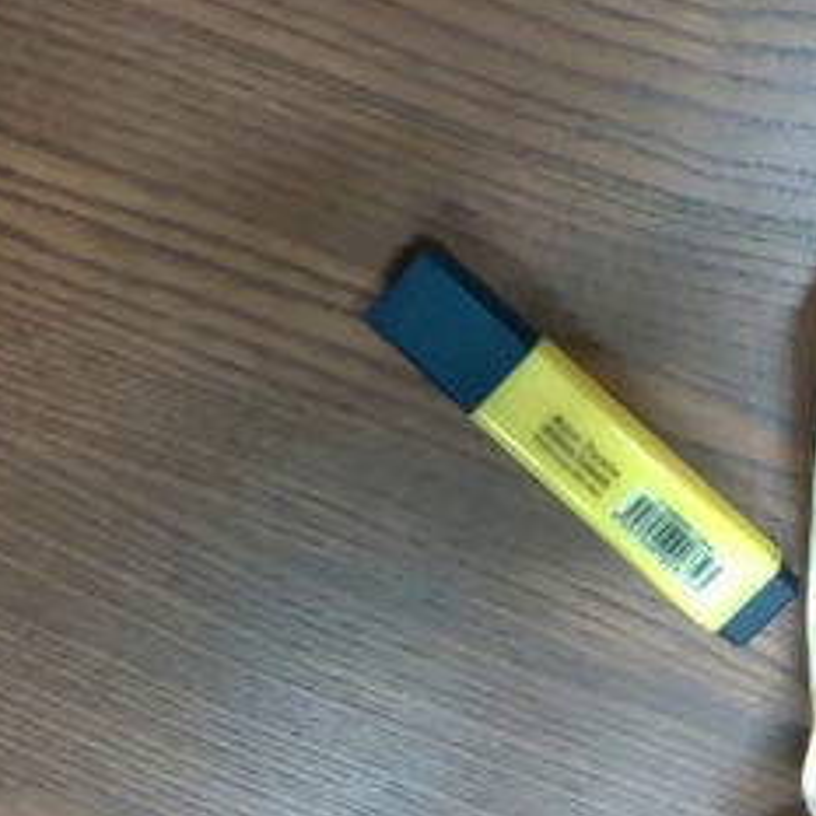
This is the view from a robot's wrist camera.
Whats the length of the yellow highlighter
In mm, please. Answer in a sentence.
A ruler laid along the yellow highlighter would read about 115 millimeters.

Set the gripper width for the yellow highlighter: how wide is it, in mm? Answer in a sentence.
The physical width of the yellow highlighter comes out to 24 millimeters.

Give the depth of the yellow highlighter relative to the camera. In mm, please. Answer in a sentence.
The yellow highlighter lies at roughly 252 millimeters from the camera.

